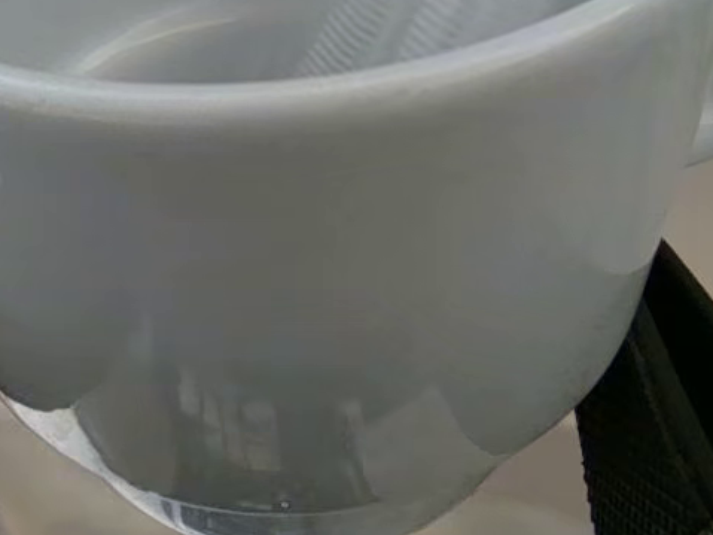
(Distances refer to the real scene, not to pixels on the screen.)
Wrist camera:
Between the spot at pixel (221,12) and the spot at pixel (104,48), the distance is 1.6 cm.
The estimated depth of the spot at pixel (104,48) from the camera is 12.3 cm.
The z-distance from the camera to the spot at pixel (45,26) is 11.5 cm.
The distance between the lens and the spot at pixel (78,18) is 11.8 cm.
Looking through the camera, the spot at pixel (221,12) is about 12.8 cm away.
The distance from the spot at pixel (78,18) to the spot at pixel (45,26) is 0.5 cm.
